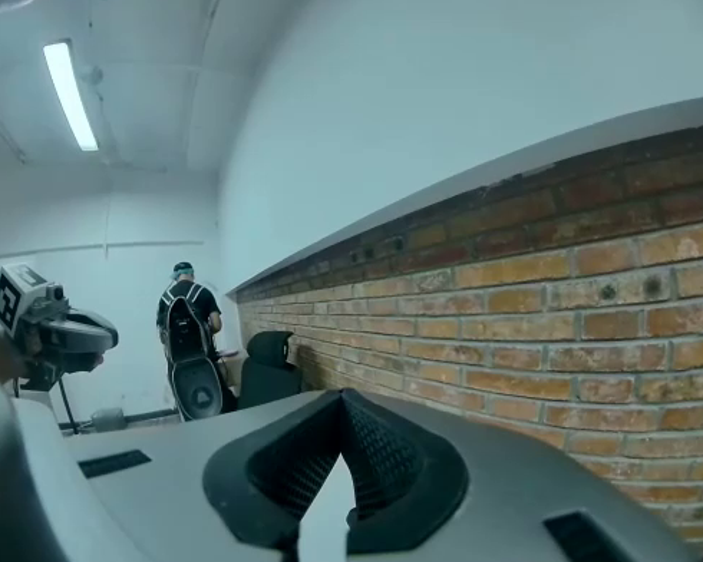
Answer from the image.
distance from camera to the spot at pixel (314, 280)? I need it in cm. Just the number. 96.8
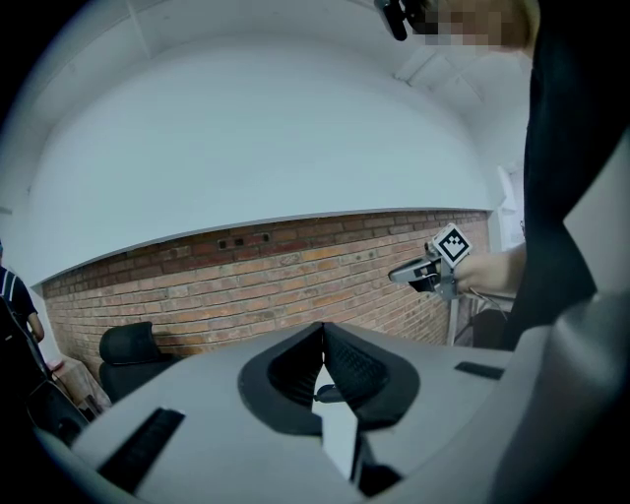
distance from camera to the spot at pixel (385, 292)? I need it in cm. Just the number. 84.0
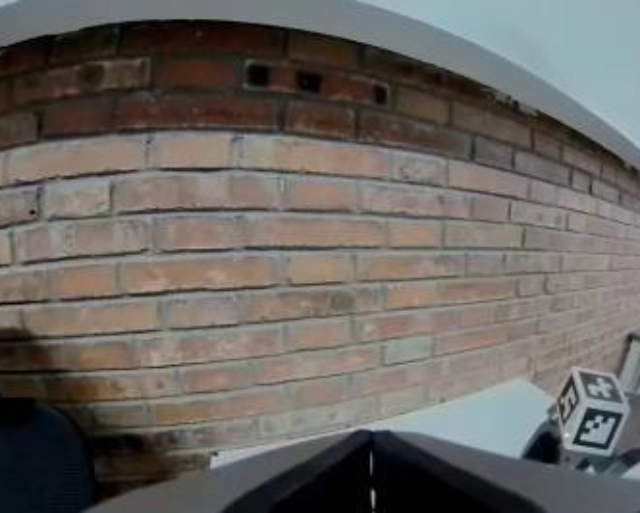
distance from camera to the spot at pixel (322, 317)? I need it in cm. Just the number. 49.2
